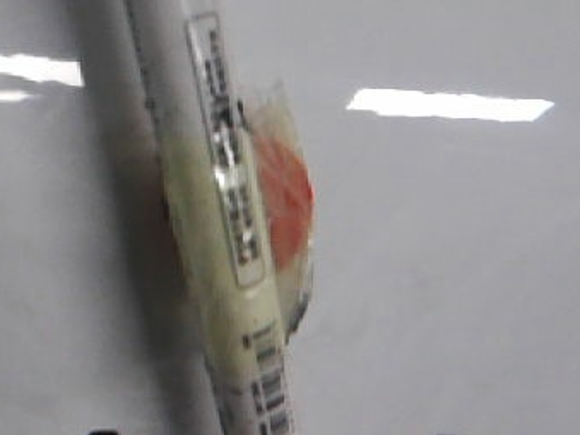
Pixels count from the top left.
Ranking pixel (9, 129) and pixel (454, 221) by depth, the farther comes out as pixel (454, 221).
Looking through the camera, pixel (562, 423) is about 9.2 in away.
The distance separating pixel (9, 129) and pixel (361, 19) is roughly 2.8 in.
The depth of pixel (515, 394) is 8.7 in.
The vector from pixel (274, 225) to pixel (515, 394) has a length of 4.1 in.
The actual distance between pixel (562, 423) and pixel (315, 177) is close to 4.5 in.
The range from the camera to pixel (361, 19) is 6.7 in.
